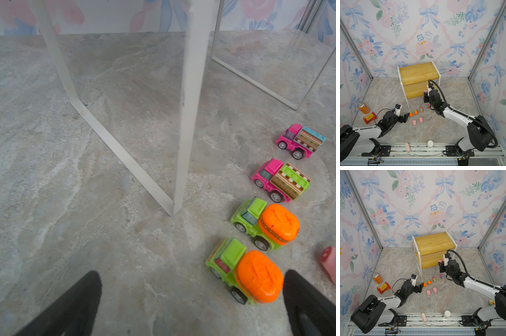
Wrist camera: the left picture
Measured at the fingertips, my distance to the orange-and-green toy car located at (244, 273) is 5 cm.
